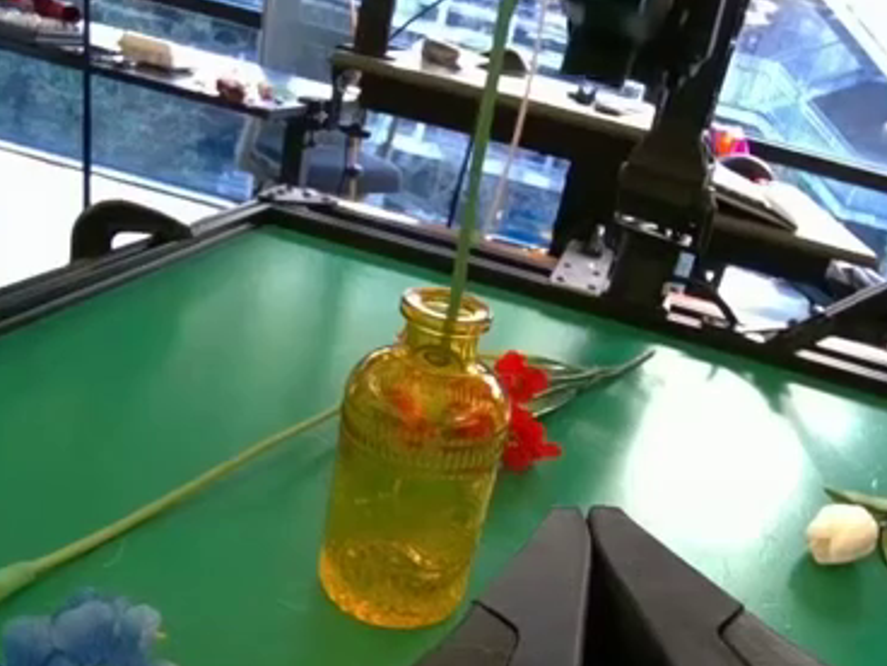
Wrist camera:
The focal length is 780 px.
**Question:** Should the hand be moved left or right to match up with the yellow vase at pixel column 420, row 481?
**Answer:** From what I can see, left.

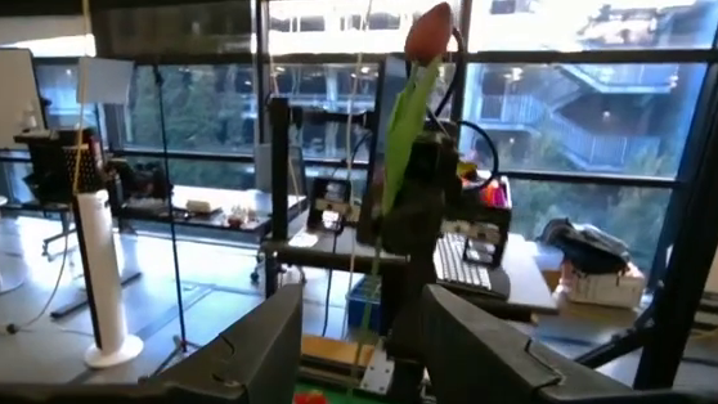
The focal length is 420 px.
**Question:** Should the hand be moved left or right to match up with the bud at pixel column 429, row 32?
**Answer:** From what I can see, right.

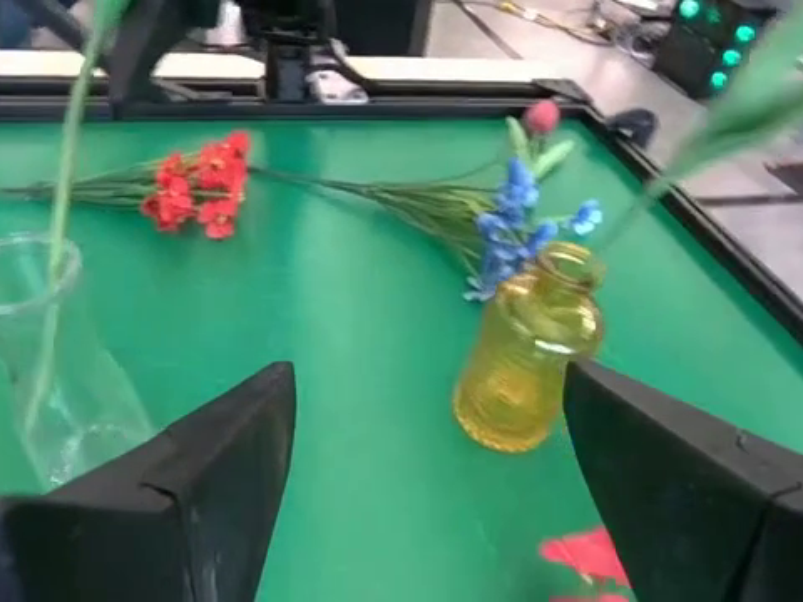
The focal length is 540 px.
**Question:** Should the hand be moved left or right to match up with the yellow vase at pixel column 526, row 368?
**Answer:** From what I can see, right.

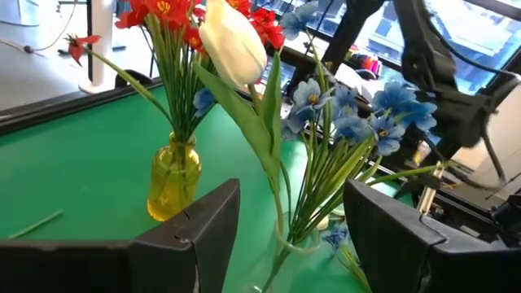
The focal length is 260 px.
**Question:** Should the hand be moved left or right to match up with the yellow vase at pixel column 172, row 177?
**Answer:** From what I can see, left.

